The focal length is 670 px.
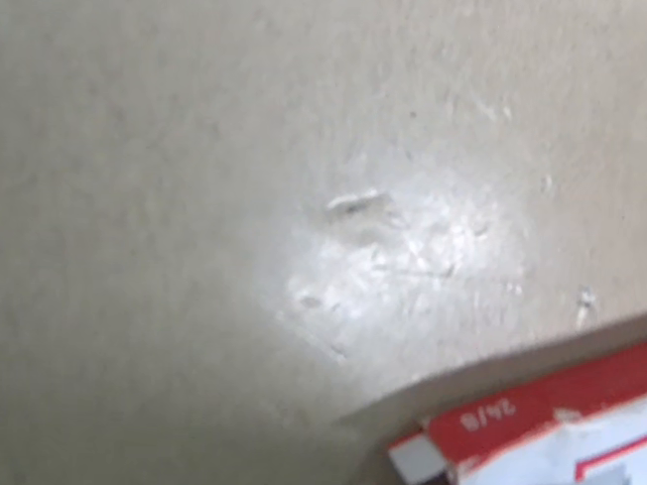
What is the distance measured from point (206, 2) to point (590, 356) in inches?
3.01

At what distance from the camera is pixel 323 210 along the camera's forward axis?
3.25 inches

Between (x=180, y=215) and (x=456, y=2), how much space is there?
40mm

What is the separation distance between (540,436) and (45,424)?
6.0 centimetres

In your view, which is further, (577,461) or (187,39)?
(577,461)

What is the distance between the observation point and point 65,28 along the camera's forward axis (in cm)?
6.9

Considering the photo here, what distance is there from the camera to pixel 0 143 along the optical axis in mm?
71

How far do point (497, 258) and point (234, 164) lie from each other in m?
0.039

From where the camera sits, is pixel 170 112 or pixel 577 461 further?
pixel 577 461

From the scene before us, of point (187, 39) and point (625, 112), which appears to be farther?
point (625, 112)

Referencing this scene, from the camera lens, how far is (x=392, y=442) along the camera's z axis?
0.314ft

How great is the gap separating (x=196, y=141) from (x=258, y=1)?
1.6cm

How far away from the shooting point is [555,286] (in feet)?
0.320

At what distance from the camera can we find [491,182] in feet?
0.291

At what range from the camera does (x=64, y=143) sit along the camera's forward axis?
7.2cm

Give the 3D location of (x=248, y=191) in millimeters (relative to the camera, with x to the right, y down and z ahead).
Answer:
(-8, -6, 79)

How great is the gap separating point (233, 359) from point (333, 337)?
1.2cm

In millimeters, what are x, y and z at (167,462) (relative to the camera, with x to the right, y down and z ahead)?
(-17, 23, 86)

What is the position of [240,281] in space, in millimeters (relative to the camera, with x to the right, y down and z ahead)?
(-9, 4, 82)

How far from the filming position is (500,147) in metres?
0.088

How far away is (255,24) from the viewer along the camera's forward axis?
2.90 inches
